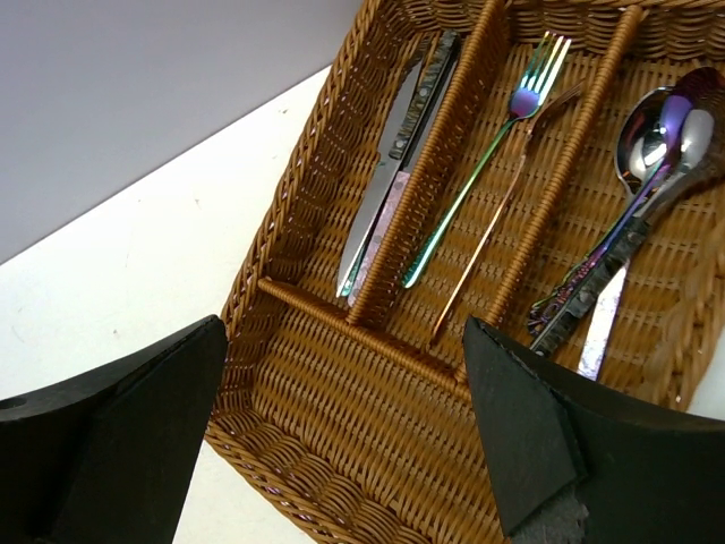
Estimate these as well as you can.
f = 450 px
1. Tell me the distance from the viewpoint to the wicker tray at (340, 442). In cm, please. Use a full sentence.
The camera sees the wicker tray at (340, 442) at a depth of 34.8cm.
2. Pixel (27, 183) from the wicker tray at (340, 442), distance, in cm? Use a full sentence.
Taking depth into account, pixel (27, 183) and the wicker tray at (340, 442) are 44.2cm apart.
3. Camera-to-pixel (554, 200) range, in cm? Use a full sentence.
The camera is separated from pixel (554, 200) by 26.9cm.
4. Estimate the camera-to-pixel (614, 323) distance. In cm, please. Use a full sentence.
Pixel (614, 323) lies at roughly 28.4cm from the camera.
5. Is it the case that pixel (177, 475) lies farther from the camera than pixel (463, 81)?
No.
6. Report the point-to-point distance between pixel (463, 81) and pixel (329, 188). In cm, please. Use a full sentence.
The 3D distance between pixel (463, 81) and pixel (329, 188) comes to 13.8cm.
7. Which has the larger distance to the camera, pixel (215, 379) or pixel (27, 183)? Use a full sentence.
Comparing pixel (215, 379) with pixel (27, 183), the object at greater depth is pixel (27, 183).
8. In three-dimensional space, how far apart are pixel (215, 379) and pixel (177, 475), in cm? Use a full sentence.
Taking depth into account, pixel (215, 379) and pixel (177, 475) are 3.4cm apart.
